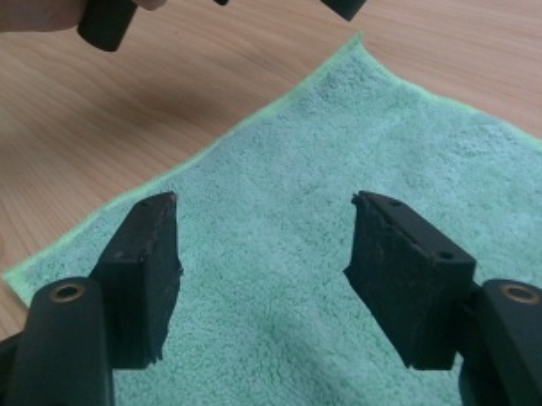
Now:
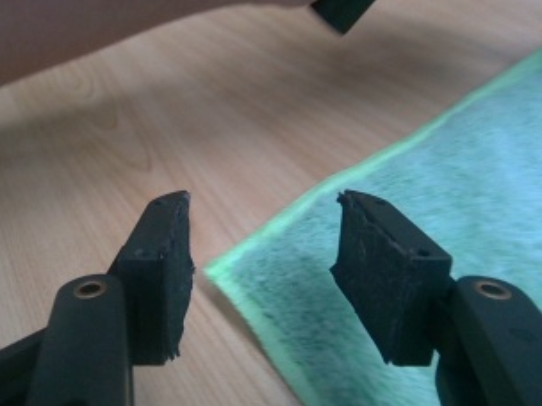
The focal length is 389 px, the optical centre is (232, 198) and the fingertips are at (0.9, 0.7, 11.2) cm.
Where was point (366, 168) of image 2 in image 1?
[147, 187]
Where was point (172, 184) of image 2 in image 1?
out of view
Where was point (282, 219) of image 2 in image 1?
[73, 233]
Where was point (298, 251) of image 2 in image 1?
[79, 255]
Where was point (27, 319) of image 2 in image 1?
out of view
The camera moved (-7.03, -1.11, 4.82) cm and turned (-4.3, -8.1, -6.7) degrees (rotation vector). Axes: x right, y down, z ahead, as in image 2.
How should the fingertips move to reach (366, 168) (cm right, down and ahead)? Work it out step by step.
Match in image 1: (147, 187)
Lens distortion: small
With the camera's turn undone = (147, 187) rotated by (4.3, 8.1, 6.7) degrees = (206, 152)
Disparity in x = 206 - 366 = -160 px
Pixels from centre = 206 - 232 = -26 px
Depth = (focal length * move right - pixels from centre * move ahead) / disparity = (389 * (-7.03) - (-26) * 4.82) / (-160) = (-2734.67 - (-125.32)) / (-160) = -2609.35 / (-160) = 16.3 cm
Right of the camera = (x - centre x) * depth / focal length = (366 - 232) * 16.3 / 389 = 5.6 cm
Down from the camera = (y - centre y) * depth / focal length = (168 - 198) * 16.3 / 389 = -1.3 cm
From the fingertips = (right, down, depth) - fingertips = (5.6, -1.3, 16.3) - (0.9, 0.7, 11.2) = (4.7, -2.0, 5.1) cm
Between the fingers? no
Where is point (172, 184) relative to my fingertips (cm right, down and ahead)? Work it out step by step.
Match in image 1: out of view, so can't triangulate
Estimated depth ~ 17.1 cm
Right of the camera = (x - centre x) * depth / focal length = (172 - 232) * 17.1 / 389 = -2.6 cm
Down from the camera = (y - centre y) * depth / focal length = (184 - 198) * 17.1 / 389 = -0.6 cm
From the fingertips = (right, down, depth) - fingertips = (-2.6, -0.6, 17.1) - (0.9, 0.7, 11.2) = (-3.5, -1.3, 5.9) cm
Between the fingers? no
